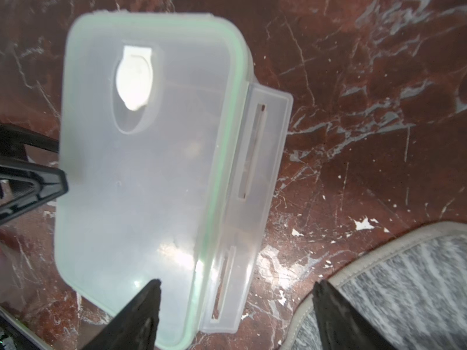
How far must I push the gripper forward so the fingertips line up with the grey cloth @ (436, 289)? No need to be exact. 0.02 m
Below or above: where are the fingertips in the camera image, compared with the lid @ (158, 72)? Below
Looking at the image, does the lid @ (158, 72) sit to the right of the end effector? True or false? False
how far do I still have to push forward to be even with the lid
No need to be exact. 0.07 m
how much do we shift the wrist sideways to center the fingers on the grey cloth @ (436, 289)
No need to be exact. Right 0.13 m
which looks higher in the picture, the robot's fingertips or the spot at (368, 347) The robot's fingertips
